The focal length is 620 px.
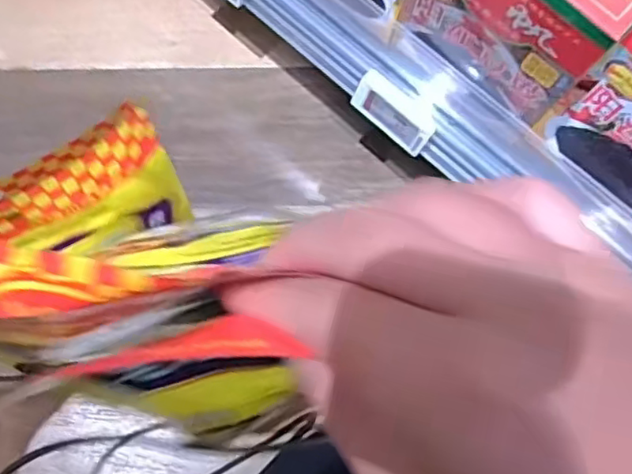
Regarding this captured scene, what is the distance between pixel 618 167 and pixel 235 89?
1.129 ft

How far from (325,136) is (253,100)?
7.8 centimetres

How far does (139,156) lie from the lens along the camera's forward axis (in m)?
0.349

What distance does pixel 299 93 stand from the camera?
616mm

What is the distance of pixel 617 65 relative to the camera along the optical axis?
1.249ft

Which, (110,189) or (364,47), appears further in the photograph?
(364,47)

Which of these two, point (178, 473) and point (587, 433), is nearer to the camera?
point (587, 433)

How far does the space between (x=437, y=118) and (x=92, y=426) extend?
381 mm

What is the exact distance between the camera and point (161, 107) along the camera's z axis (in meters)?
0.605

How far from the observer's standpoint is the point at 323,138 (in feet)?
2.023

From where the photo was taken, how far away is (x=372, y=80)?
0.488 metres

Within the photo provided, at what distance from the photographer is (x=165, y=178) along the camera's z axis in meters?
0.380

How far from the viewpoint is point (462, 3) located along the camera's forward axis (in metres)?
0.383

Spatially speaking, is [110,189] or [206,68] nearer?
[110,189]

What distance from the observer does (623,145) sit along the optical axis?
0.419 meters

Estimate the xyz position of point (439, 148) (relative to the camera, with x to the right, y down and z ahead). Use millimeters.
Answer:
(96, -70, 503)

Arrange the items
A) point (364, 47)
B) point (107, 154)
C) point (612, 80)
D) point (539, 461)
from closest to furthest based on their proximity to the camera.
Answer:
point (539, 461), point (107, 154), point (612, 80), point (364, 47)

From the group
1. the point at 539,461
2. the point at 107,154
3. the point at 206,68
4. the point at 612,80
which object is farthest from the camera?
the point at 206,68

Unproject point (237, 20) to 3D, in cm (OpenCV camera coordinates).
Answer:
(-8.3, -22.3, 63.6)

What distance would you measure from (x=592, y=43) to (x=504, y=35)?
5.8cm

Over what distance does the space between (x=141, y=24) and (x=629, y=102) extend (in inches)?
17.85

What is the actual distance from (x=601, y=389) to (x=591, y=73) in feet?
1.013

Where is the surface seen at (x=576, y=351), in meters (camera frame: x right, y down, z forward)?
(0.054, 0.024, 0.135)
